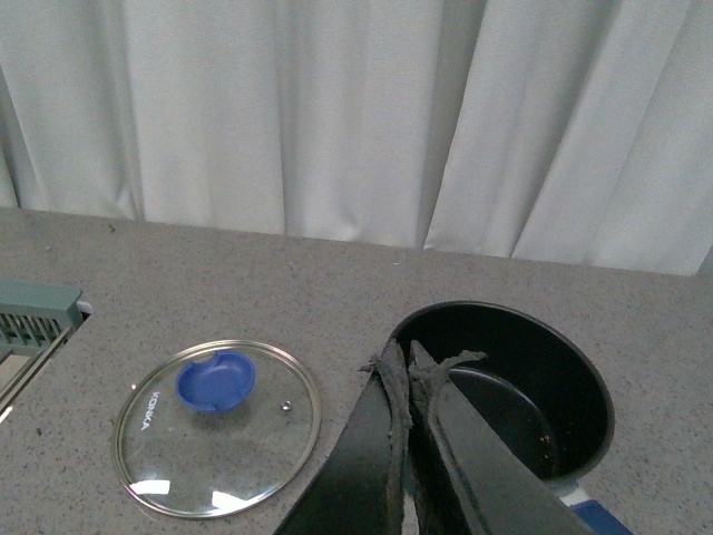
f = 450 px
<question>Where along the depth axis is point 418,300, counting from the camera?
a. 26cm b. 54cm c. 13cm d. 111cm</question>
<answer>b</answer>
<question>Where along the depth axis is point 235,376, counting from the camera?
a. 36cm b. 55cm c. 84cm d. 24cm</question>
<answer>a</answer>
<question>Where along the depth axis is point 652,213, counting from the camera?
a. 58cm b. 32cm</question>
<answer>a</answer>
<question>Where along the depth axis is point 261,489, counting from the camera?
a. 7cm b. 4cm c. 16cm d. 34cm</question>
<answer>d</answer>
